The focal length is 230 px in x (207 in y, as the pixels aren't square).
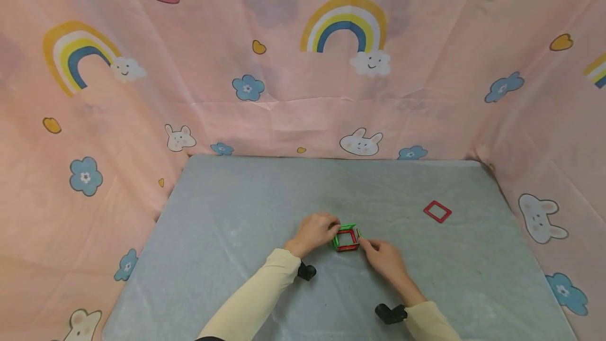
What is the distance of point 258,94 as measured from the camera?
0.623 metres

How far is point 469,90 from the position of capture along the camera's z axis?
55.3 cm

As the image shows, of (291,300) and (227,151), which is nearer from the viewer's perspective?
(291,300)

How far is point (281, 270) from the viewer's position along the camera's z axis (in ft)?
1.439

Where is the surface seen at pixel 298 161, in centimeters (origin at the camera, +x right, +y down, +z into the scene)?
(1.2, -3.4, 78.6)

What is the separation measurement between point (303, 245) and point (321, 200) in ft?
0.730

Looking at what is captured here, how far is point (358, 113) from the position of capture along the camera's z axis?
63.6cm

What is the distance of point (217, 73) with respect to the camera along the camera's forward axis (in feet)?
1.934

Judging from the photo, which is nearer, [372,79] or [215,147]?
[372,79]

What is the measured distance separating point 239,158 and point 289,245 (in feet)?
1.465

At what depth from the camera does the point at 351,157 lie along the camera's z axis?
0.760 m

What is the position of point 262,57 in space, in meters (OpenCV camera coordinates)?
(-0.076, -0.299, 0.548)

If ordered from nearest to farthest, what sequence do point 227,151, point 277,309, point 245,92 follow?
1. point 277,309
2. point 245,92
3. point 227,151

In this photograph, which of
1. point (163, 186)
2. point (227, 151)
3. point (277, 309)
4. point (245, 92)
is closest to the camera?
point (277, 309)

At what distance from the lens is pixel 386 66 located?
0.528 m

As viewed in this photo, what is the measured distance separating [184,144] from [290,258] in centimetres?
60.0

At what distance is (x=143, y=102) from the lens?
62.6 cm

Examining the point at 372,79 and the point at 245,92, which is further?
the point at 245,92

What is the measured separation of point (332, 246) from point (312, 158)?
0.323 m

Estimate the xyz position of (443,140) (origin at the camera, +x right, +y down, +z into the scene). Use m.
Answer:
(0.447, -0.100, 0.685)

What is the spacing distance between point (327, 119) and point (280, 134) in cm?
15.5

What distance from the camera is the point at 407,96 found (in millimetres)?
584

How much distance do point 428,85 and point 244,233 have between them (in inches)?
25.16
